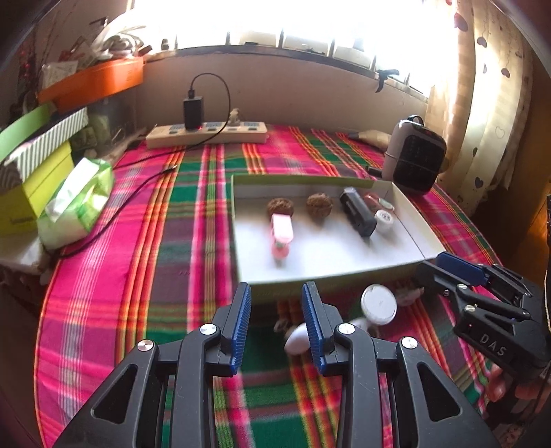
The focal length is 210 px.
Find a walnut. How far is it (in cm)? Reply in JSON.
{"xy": [318, 204], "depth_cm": 24.1}
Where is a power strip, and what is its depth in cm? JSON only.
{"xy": [249, 131], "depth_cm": 38.7}
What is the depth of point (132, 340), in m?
0.129
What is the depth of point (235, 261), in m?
0.200
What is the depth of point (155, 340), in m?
0.135
